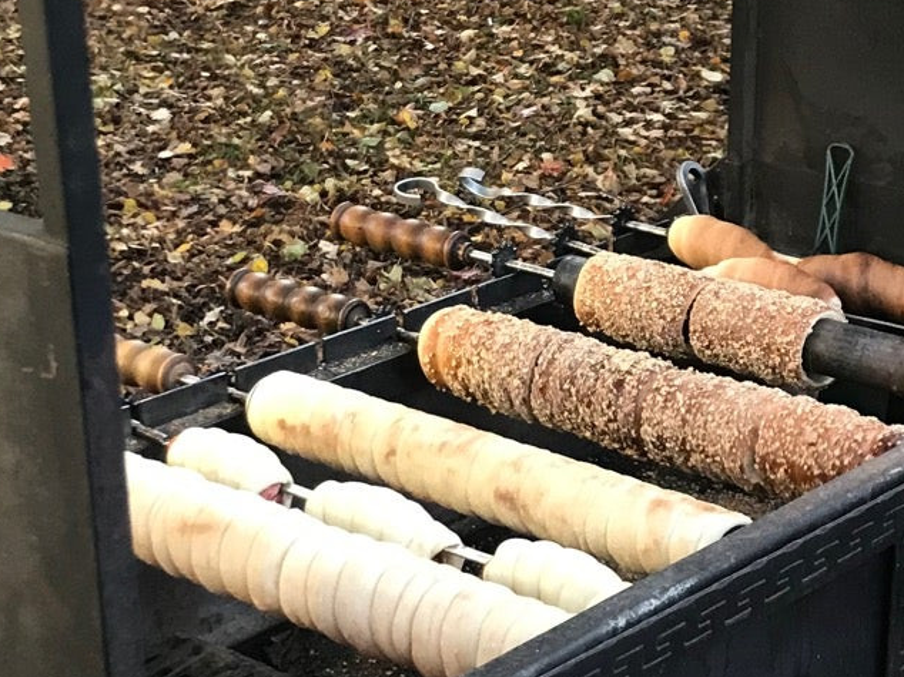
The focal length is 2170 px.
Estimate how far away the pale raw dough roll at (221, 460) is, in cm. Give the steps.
Edges: (168, 442), (292, 483)
Real span ≈ 17.0 cm
Span in the image = √((292 − 168)² + (483 − 442)²) = 131 px
Distance = focal length × real span / span in the image = 2170 × 17.0 / 131 = 281.6 cm
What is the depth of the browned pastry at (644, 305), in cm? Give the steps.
Edges: (573, 292), (689, 314)
Real span ≈ 19.2 cm
Span in the image = √((689 − 573)² + (314 − 292)²) = 118 px
Distance = focal length × real span / span in the image = 2170 × 19.2 / 118 = 353.1 cm
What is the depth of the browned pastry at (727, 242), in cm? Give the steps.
Edges: (667, 234), (777, 255)
Real span ≈ 20.0 cm
Span in the image = √((777 − 667)² + (255 − 234)²) = 112 px
Distance = focal length × real span / span in the image = 2170 × 20.0 / 112 = 387.5 cm
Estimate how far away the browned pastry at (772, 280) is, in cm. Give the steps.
Edges: (706, 266), (839, 300)
Real span ≈ 23.3 cm
Span in the image = √((839 − 706)² + (300 − 266)²) = 137 px
Distance = focal length × real span / span in the image = 2170 × 23.3 / 137 = 369.1 cm
